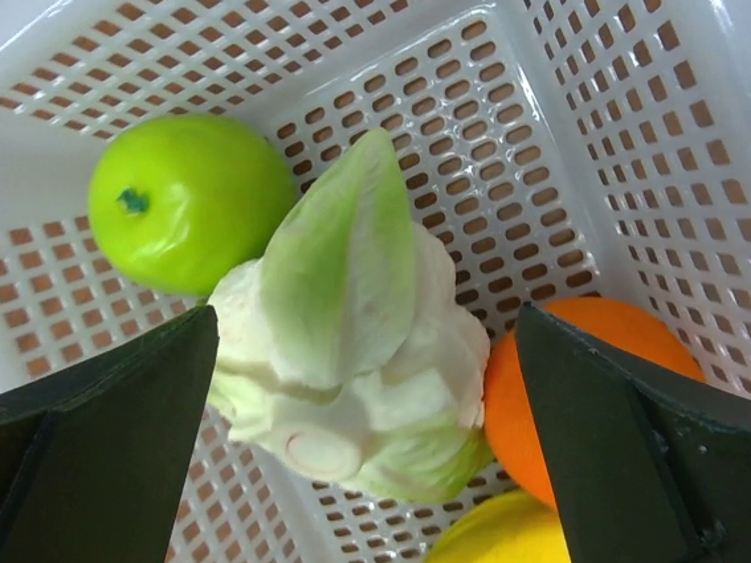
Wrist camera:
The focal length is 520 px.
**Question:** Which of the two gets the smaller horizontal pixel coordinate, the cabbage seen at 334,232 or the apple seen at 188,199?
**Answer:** the apple

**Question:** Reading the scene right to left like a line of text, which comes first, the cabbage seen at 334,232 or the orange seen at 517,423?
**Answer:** the orange

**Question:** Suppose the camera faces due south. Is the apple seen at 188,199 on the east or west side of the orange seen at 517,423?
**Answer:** east

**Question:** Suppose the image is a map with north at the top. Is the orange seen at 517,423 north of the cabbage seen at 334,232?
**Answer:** no

